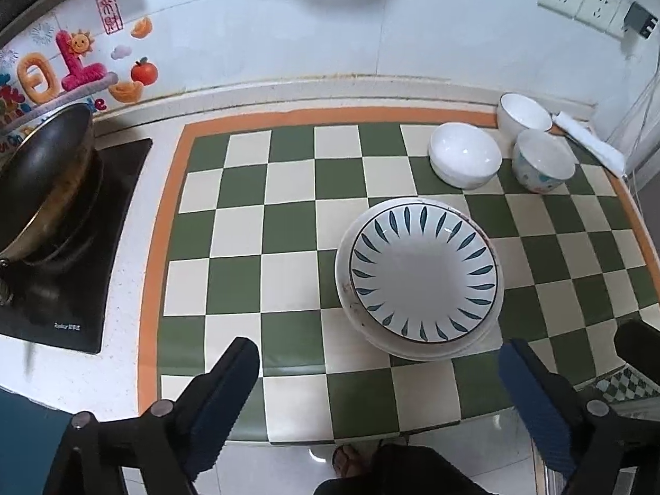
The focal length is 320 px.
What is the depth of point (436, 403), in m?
0.35
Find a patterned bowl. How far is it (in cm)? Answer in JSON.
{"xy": [542, 159], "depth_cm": 48.2}
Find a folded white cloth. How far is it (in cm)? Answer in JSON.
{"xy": [591, 142], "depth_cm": 58.5}
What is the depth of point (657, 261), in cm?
48.9
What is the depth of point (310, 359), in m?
0.36
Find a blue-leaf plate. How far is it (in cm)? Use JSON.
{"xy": [422, 275], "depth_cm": 40.7}
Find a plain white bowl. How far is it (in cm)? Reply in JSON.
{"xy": [463, 154], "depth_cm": 47.6}
